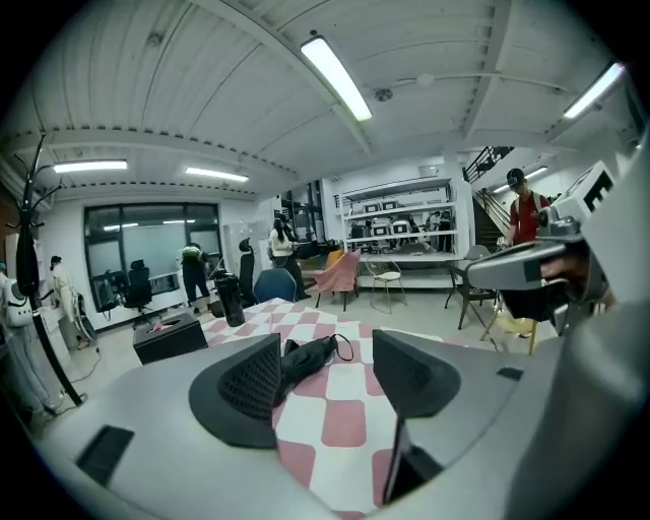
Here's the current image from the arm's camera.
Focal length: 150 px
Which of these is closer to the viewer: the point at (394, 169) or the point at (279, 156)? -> point at (279, 156)
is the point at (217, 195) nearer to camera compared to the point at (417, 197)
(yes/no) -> yes
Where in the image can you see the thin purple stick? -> not visible
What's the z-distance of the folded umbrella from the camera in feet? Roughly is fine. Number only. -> 1
